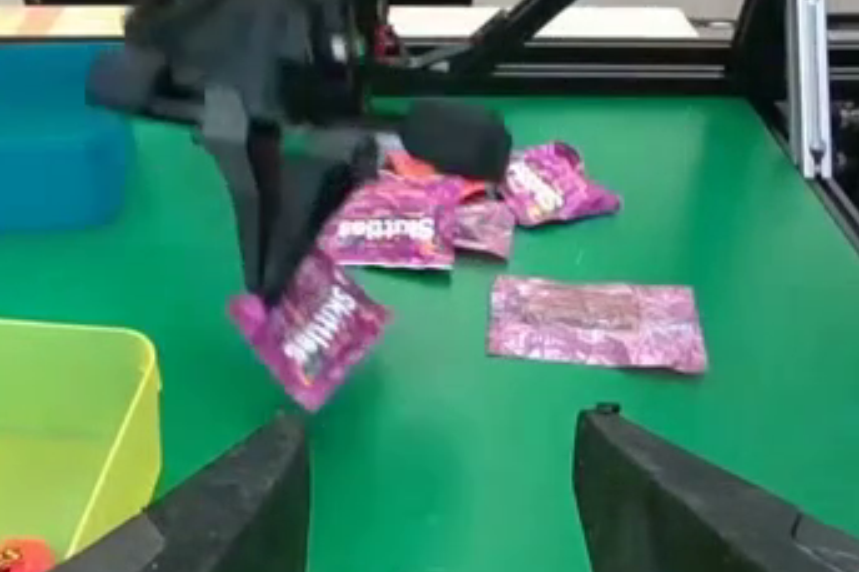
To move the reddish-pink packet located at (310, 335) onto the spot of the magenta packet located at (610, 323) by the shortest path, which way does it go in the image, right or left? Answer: right
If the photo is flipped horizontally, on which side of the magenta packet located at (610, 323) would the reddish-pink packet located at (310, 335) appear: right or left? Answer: right
